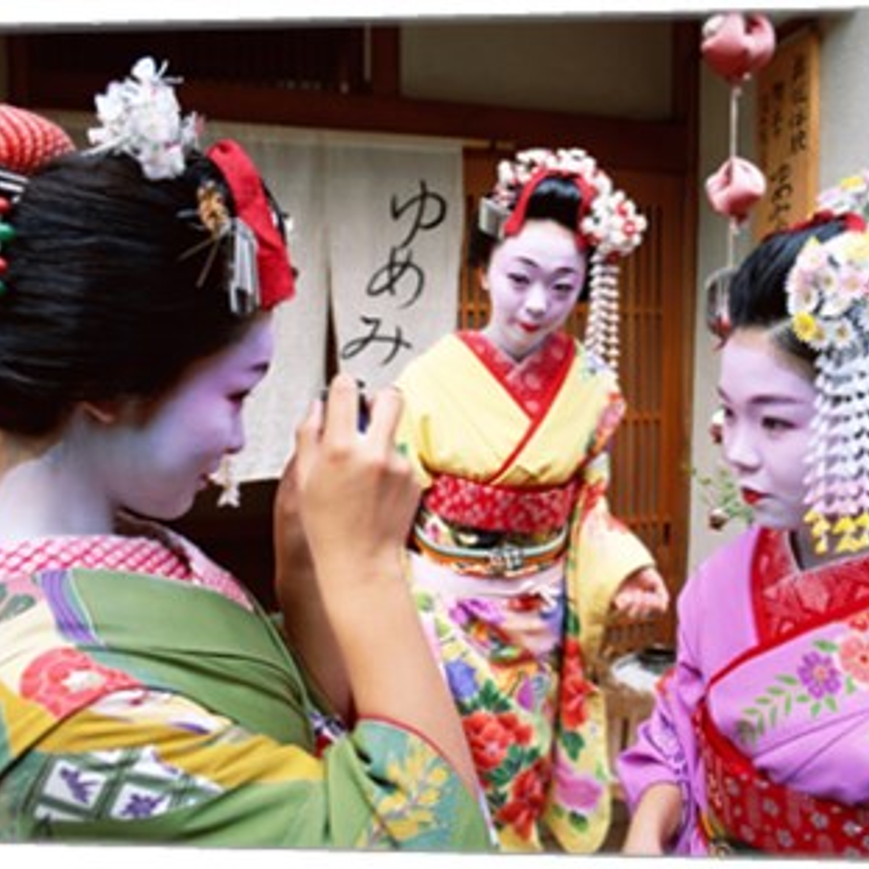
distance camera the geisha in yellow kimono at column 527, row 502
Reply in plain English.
The range from the camera to the geisha in yellow kimono at column 527, row 502 is 282.8 centimeters.
